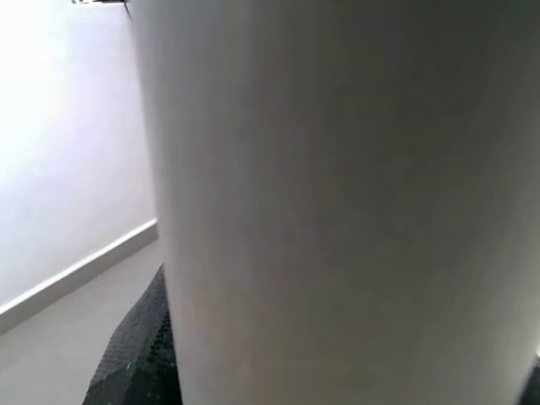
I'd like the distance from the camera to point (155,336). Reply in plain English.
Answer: About 68 millimetres.
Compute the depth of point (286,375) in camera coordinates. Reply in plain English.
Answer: Its depth is about 63 millimetres.
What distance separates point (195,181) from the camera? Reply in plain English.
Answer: Somewhere near 60 millimetres.
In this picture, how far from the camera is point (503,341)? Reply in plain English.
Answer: 62 millimetres, roughly.
